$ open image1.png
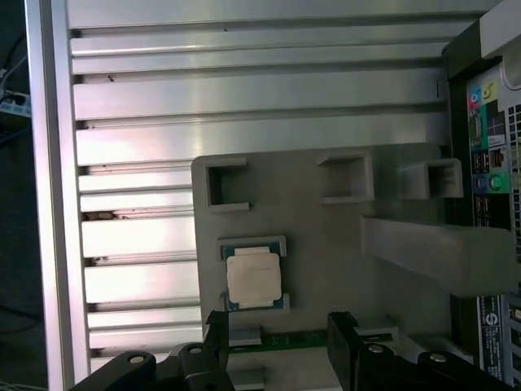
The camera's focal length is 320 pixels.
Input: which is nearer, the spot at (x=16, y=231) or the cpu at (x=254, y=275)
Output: The cpu at (x=254, y=275)
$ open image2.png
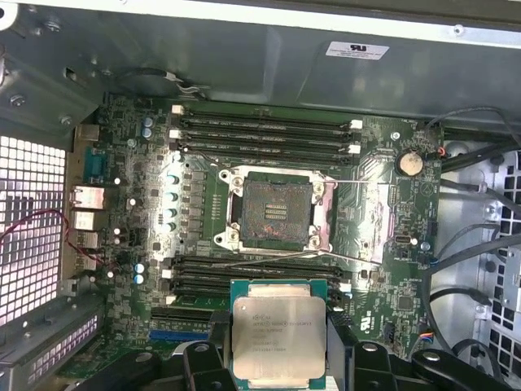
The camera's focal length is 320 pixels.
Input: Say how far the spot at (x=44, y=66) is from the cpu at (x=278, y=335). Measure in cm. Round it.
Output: 18 cm
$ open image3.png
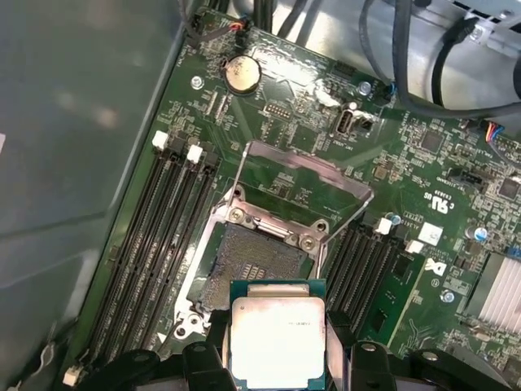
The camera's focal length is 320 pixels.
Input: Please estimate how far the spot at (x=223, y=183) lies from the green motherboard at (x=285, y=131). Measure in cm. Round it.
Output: 5 cm
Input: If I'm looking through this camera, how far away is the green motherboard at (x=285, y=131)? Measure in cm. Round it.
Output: 20 cm
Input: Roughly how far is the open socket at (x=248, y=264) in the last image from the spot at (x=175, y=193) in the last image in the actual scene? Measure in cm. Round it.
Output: 6 cm
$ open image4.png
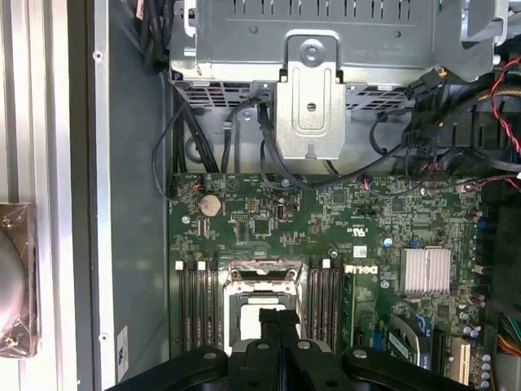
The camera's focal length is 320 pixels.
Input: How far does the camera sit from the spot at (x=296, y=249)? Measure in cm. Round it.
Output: 32 cm
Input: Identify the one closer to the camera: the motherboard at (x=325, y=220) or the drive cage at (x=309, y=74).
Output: The drive cage
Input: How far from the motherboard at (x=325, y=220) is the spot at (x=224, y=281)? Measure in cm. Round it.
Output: 12 cm
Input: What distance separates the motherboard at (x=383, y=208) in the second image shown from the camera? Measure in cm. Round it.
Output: 29 cm
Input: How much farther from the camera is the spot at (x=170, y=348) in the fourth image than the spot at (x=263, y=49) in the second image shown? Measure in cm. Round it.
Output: 14 cm
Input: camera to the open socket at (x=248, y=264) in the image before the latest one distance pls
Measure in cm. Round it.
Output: 20 cm
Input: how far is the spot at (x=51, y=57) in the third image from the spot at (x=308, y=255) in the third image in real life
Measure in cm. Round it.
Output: 16 cm
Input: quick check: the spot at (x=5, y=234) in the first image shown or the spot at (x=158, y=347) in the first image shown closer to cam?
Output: The spot at (x=158, y=347) in the first image shown
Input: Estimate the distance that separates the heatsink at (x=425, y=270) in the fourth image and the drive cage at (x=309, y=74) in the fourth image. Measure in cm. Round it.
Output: 22 cm
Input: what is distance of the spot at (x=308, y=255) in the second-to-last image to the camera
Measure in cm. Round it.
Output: 20 cm
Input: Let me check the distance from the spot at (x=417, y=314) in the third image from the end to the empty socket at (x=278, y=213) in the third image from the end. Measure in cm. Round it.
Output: 16 cm
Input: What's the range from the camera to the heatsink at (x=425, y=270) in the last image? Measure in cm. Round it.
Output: 31 cm
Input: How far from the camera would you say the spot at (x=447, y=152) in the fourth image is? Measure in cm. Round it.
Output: 30 cm
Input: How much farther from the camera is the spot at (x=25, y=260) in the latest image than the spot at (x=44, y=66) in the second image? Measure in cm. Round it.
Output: 16 cm
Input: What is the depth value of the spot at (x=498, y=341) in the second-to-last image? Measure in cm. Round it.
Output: 21 cm
